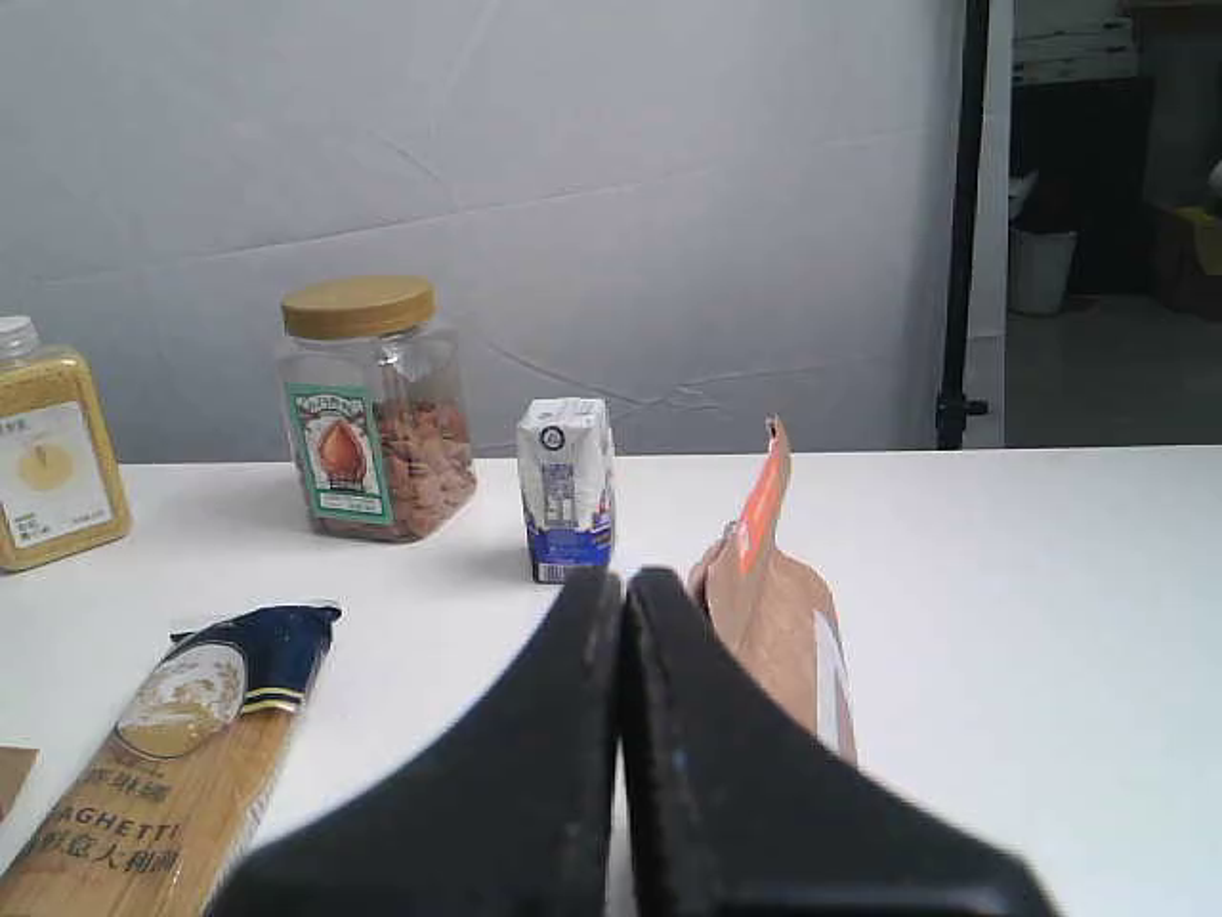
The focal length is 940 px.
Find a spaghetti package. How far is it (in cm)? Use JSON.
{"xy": [142, 839], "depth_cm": 36.5}
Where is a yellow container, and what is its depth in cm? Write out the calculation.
Location: (62, 488)
Edges: (64, 348), (64, 554)
Apparent size = 554 - 348 = 206 px
Physical size ≈ 14.3 cm
Distance from the camera = focal length * physical size / apparent size = 940 * 14.3 / 206 = 65.3 cm
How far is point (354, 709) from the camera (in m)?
0.474
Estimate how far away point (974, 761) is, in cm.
40.8
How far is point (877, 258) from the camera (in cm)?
92.2
